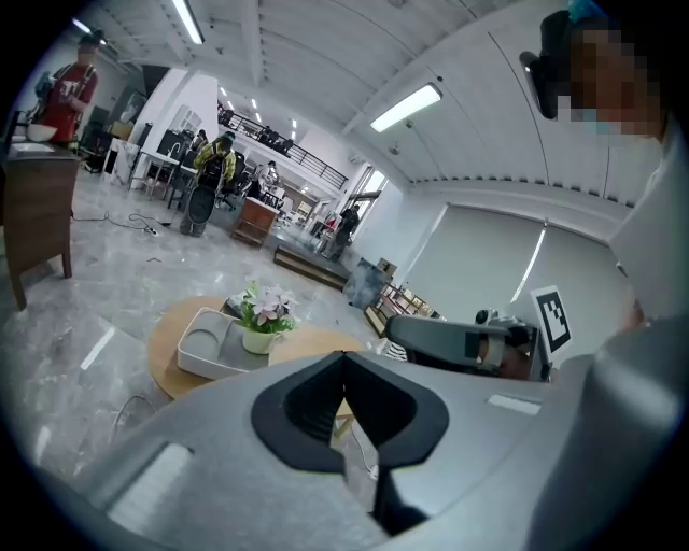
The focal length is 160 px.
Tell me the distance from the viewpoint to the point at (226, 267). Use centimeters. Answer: Roughly 170.8 centimeters.
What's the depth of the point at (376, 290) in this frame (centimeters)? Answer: It's about 284.9 centimeters away.
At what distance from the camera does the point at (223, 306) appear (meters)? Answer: The depth is 0.576 meters.
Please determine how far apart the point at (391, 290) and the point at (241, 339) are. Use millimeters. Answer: About 2752 millimeters.
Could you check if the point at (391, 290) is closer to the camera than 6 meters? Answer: Yes.
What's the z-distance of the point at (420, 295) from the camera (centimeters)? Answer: I'd estimate 261.3 centimeters.
